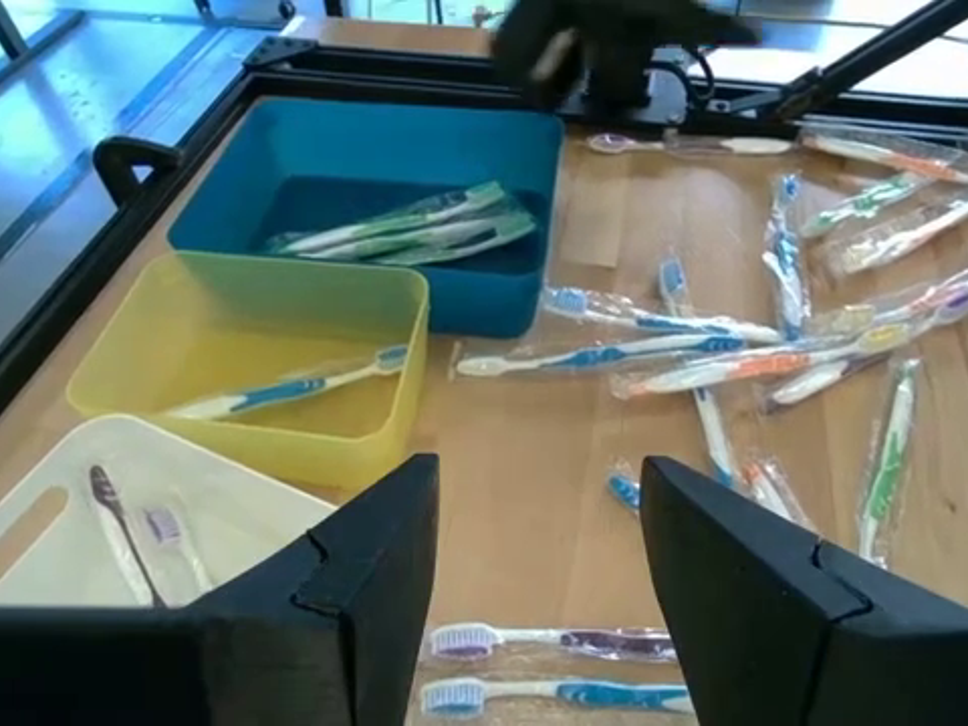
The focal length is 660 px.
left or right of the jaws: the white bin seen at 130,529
Left.

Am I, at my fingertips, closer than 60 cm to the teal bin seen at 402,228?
Yep.

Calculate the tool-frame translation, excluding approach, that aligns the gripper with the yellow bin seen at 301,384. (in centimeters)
12.4 cm to the left, 9.6 cm down.

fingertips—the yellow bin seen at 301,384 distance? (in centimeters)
~33.3 cm.

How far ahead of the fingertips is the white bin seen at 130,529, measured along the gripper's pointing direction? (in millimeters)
~185 mm.

